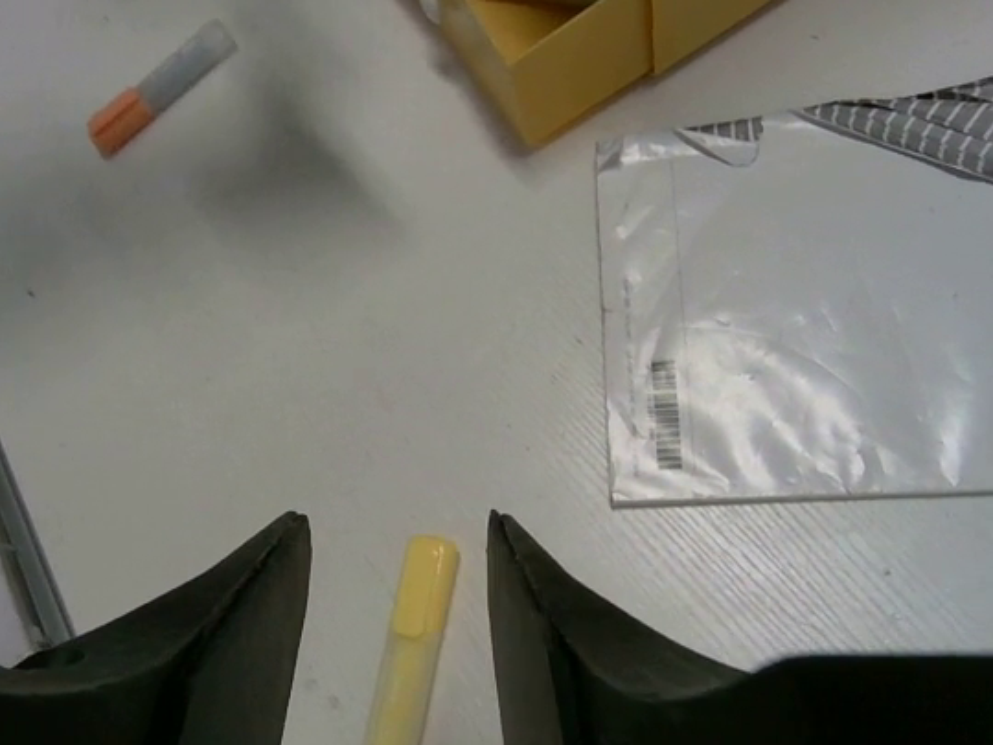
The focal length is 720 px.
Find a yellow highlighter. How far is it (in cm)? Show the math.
Pixel: (405, 672)
Opposite edges: (379, 671), (433, 683)
Apparent size = √((433 - 379)² + (683 - 671)²) = 55 px
True size ≈ 2.4 cm
Distance = focal length × true size / apparent size = 720 × 2.4 / 55 = 31.4 cm
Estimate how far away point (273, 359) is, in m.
0.395
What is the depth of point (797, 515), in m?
0.289
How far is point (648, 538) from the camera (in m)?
0.305
